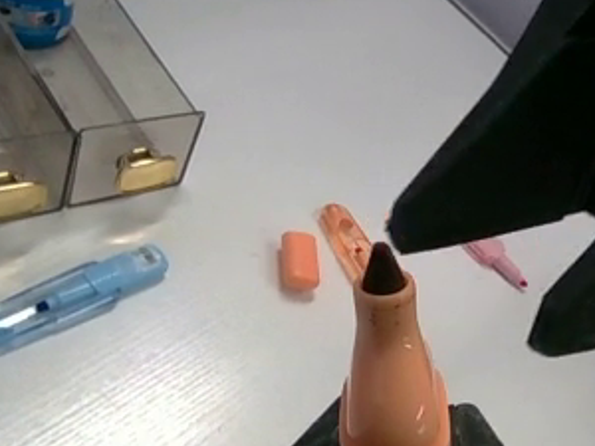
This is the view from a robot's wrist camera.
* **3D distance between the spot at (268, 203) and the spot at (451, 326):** 0.155m
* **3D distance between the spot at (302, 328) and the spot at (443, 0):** 0.481m
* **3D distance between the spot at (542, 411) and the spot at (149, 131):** 0.318m
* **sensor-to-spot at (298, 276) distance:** 0.507m
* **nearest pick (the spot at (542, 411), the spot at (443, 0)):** The spot at (542, 411)
